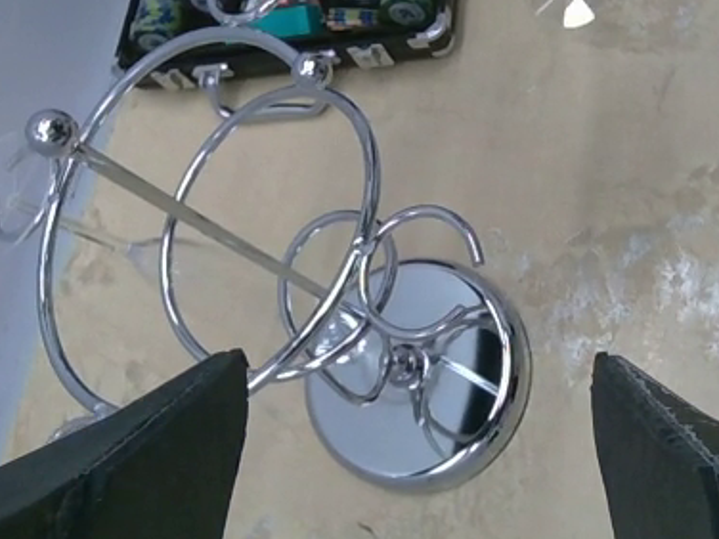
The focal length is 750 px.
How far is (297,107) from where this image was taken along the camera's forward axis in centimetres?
58.3

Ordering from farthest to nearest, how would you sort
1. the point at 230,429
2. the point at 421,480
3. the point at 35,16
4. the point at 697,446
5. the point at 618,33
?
the point at 35,16 > the point at 618,33 > the point at 421,480 > the point at 230,429 > the point at 697,446

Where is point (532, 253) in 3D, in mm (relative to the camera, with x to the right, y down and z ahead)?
(111, -10, 468)

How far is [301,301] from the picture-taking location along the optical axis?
536mm

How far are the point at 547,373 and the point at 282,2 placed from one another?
36.9cm

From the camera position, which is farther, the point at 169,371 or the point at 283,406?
the point at 169,371

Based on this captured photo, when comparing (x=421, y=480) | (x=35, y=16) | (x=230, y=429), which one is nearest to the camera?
(x=230, y=429)

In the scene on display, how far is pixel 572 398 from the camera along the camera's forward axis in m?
0.430

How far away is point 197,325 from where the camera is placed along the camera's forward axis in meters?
0.570

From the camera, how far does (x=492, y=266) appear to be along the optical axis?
47.8cm

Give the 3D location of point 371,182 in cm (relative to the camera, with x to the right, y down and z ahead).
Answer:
(0.5, -3.0, 26.1)

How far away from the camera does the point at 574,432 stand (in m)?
0.424

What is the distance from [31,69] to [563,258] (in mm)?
476

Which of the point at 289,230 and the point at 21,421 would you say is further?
the point at 21,421

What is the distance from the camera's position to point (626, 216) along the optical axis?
447 millimetres

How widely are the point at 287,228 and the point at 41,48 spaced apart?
0.938 feet

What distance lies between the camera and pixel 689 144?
442 mm

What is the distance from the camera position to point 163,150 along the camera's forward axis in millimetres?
643

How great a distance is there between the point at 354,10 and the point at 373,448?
1.021ft

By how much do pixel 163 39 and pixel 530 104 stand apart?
1.047 feet

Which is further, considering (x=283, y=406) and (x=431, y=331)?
(x=283, y=406)

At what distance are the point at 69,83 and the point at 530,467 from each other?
0.520 meters

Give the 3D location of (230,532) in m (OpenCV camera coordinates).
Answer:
(-0.083, 0.172, 0.506)
